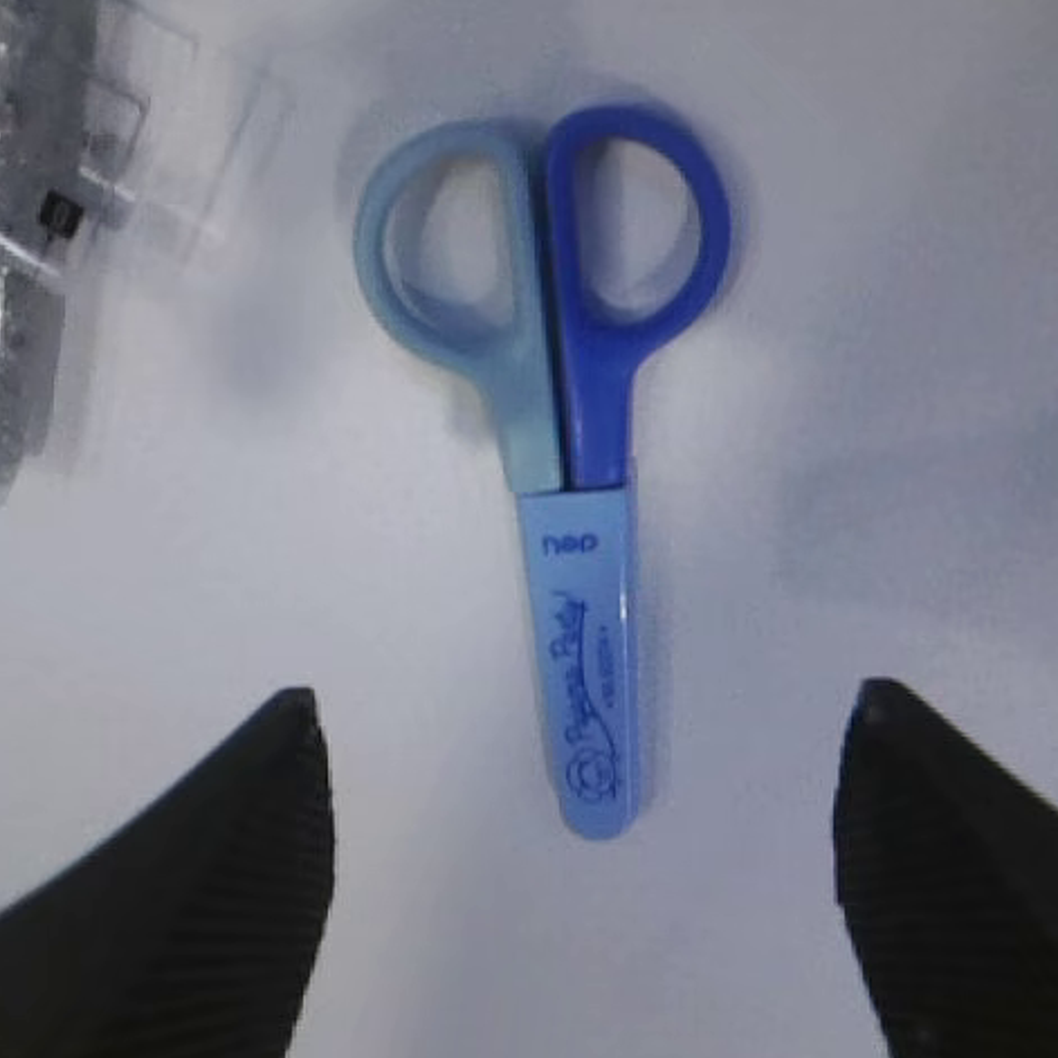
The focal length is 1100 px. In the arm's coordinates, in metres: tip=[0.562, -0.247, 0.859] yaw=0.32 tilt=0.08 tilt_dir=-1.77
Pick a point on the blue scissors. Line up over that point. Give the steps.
Blue scissors: at (562, 472)
Spot straight below the gripper: (585, 478)
Error right in the image: about -0.003 m
Error up in the image: about 0.000 m
Image right, in the arm's axes = (cos(yaw), sin(yaw)) = (cos(0.32), sin(0.32)) = (0.949, 0.315)
Image up, in the arm's axes = (-sin(yaw), cos(yaw)) = (-0.315, 0.949)
Move = error right * image right + error up * image up = -0.003 * (0.949, 0.315) + 0.000 * (-0.315, 0.949) = (-0.003, -0.001) m
Target = tip + move = (0.562, -0.247) + (-0.003, -0.001) = (0.559, -0.248) m
Distance to move = sqrt((-0.003)^2 + (-0.001)^2) = 0.003 m
Lined up before moving (within 0.02 m)? 0.003 < 0.02, so yes
